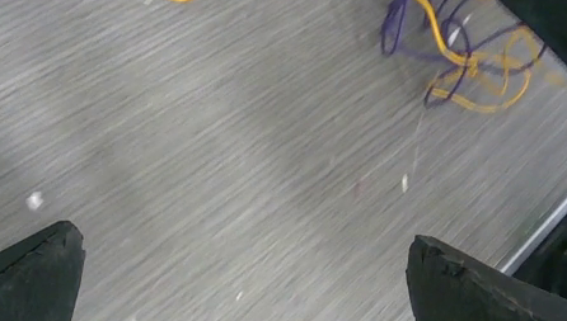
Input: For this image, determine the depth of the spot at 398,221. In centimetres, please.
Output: ~29.5 cm.
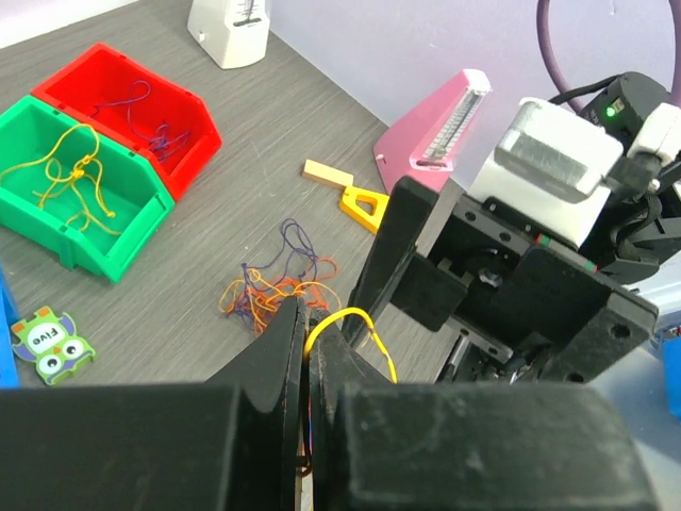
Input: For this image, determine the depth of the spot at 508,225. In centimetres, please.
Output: ~23.4 cm.
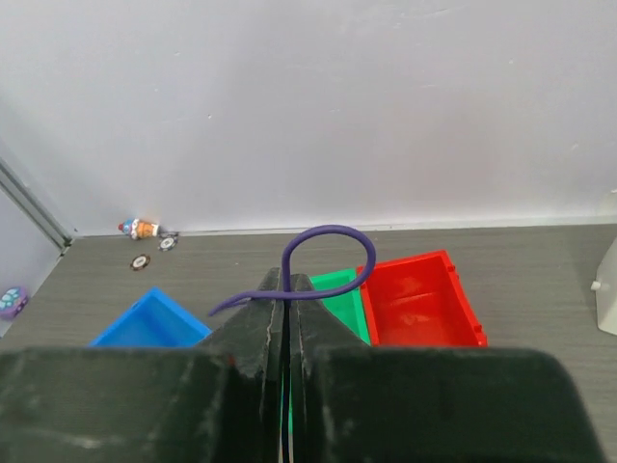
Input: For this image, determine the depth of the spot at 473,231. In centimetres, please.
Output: ~66.4 cm.
